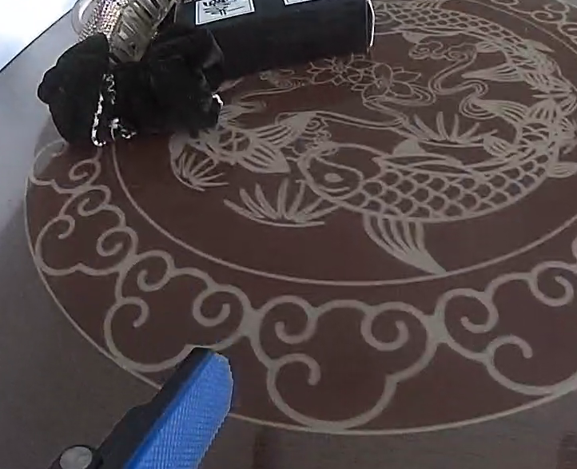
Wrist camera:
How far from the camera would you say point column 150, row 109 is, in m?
0.208 m

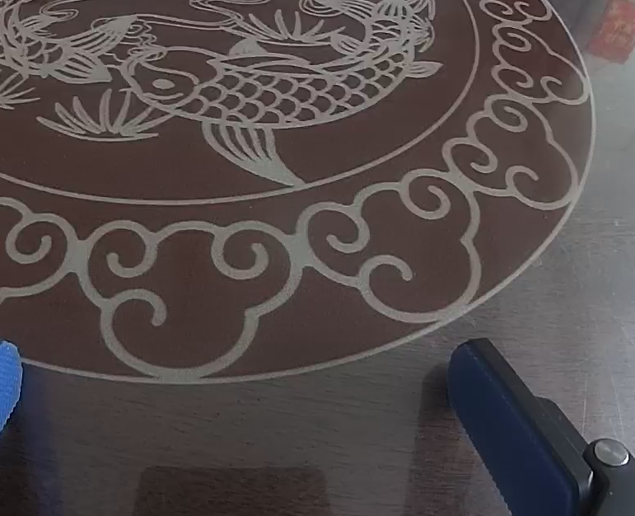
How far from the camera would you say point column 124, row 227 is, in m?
0.130 m

